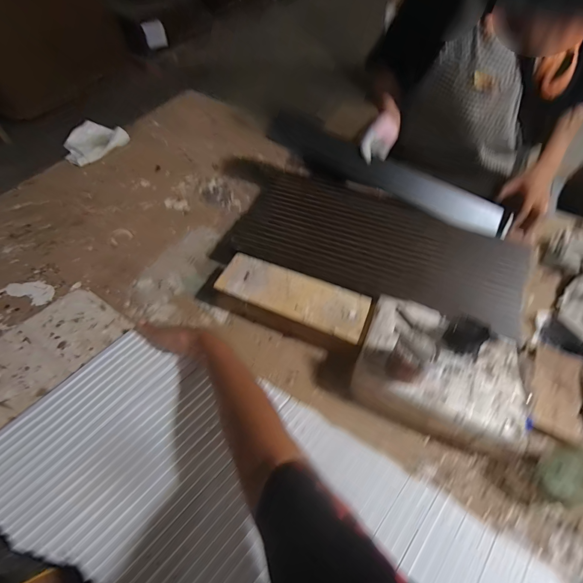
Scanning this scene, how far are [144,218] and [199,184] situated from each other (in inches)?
7.42

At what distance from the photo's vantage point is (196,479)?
408 millimetres

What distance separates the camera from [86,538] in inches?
14.21

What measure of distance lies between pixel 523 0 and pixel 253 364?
0.88 meters

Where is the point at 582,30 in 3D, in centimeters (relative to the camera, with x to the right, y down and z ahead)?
(54.0, -48.4, 59.5)

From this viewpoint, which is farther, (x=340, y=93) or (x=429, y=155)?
(x=340, y=93)

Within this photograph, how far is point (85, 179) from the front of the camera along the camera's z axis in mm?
816

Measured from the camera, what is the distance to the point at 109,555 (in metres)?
0.35

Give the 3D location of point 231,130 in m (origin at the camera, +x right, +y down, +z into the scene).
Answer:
(-0.191, -0.511, 1.030)

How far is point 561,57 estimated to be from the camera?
620 millimetres

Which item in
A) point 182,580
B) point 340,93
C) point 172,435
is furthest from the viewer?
point 340,93

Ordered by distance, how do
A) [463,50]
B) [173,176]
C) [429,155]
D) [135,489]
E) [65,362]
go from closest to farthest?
[135,489] < [65,362] < [463,50] < [429,155] < [173,176]

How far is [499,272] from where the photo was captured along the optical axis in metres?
0.69

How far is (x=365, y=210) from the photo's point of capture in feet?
2.70

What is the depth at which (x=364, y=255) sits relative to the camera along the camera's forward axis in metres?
0.74

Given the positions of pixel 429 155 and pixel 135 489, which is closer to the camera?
pixel 135 489

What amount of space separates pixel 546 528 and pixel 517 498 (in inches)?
1.99

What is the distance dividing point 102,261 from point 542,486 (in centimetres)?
95.8

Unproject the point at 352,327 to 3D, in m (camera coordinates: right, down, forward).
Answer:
(0.122, 0.072, 0.629)

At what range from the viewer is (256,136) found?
108.9 cm

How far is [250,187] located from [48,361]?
651 mm

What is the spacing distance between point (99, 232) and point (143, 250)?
12.3 cm

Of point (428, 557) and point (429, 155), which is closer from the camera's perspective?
point (428, 557)
